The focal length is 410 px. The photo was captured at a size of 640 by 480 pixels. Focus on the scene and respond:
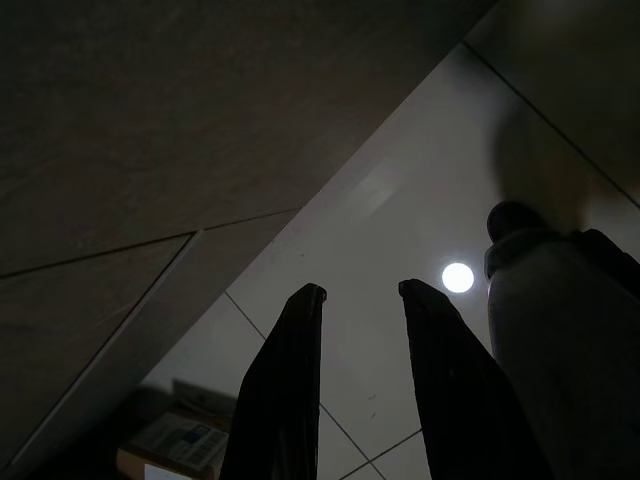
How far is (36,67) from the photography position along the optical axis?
5.40 inches

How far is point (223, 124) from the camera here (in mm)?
253

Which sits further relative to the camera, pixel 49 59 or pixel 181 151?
pixel 181 151

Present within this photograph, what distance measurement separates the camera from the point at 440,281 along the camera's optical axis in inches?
25.44

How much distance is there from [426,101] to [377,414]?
54.2cm

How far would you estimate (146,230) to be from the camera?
11.46 inches

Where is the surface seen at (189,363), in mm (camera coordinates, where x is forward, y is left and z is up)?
(852, 285, -260)

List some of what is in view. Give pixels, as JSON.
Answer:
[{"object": "pale tiled floor", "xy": [399, 219]}]

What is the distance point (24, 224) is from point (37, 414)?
1.289ft

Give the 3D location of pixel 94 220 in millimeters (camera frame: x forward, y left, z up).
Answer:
(235, 134, 11)

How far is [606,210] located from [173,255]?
56.3 cm

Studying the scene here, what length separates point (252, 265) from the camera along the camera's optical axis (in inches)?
29.61

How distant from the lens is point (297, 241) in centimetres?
71.2

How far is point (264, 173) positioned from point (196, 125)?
142 millimetres

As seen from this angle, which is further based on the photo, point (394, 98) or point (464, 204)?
point (464, 204)

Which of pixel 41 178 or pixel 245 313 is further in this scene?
pixel 245 313

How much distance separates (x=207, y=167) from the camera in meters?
0.282

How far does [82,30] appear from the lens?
0.455ft
